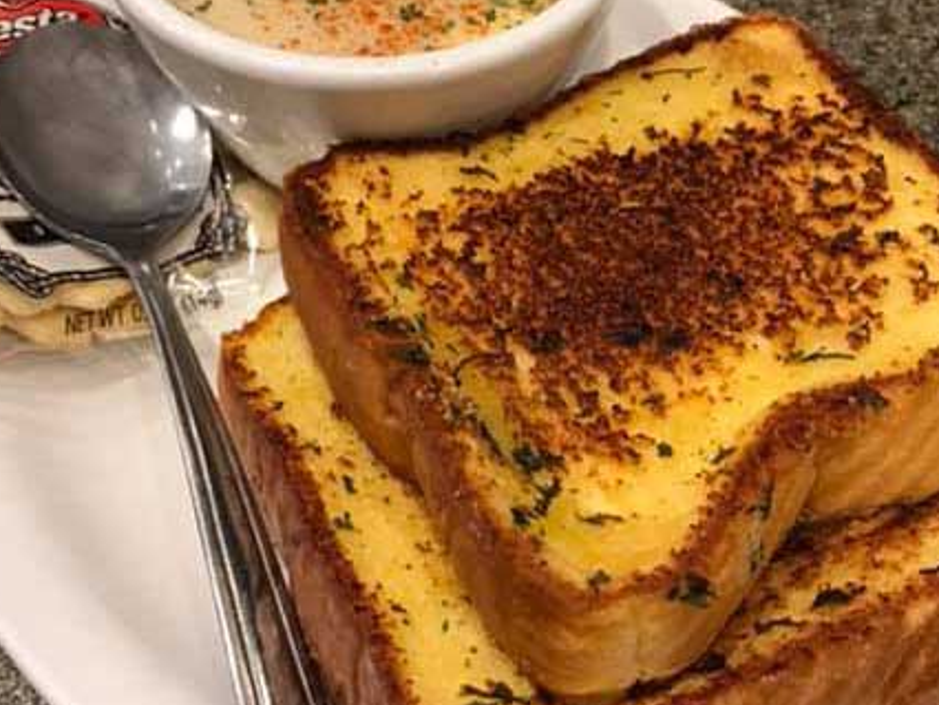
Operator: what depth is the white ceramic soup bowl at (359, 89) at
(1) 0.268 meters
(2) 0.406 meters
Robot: (2)
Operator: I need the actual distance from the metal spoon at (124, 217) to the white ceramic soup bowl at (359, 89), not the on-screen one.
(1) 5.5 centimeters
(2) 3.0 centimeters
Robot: (1)
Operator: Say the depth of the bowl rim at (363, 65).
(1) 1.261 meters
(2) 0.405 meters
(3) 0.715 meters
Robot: (2)
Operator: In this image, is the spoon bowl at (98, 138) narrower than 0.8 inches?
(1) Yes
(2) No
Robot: (2)
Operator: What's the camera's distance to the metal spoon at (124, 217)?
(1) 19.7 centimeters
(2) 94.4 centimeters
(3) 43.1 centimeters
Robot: (3)
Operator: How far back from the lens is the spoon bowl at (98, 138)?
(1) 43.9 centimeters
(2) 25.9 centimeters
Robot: (1)
